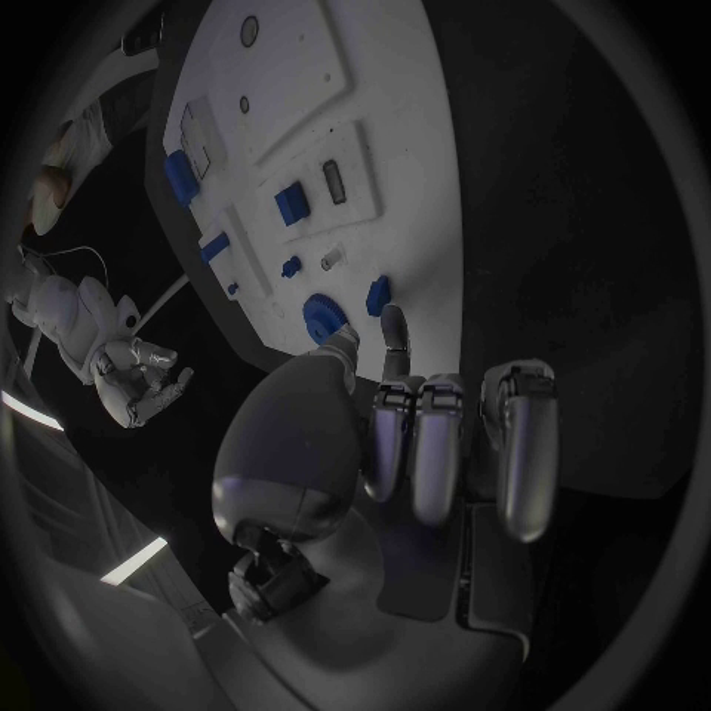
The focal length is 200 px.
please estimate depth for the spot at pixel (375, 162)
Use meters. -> 0.096 meters.
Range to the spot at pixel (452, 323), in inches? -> 5.3 inches.
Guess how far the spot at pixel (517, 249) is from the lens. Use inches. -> 3.4 inches.
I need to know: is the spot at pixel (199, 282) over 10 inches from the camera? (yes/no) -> Yes.
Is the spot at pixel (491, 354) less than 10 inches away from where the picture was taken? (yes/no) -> Yes.
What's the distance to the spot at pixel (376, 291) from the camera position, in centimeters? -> 13.6 centimeters.
